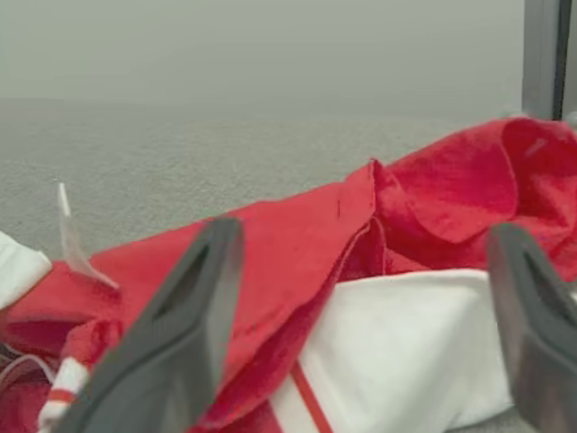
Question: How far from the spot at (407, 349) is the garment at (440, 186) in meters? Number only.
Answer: 0.109

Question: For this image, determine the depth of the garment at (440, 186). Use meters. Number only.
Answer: 0.274

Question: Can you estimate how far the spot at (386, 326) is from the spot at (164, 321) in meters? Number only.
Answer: 0.111

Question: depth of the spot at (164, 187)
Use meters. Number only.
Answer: 0.387

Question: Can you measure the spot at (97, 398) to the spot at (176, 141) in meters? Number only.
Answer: 0.388

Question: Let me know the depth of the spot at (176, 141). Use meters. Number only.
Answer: 0.453

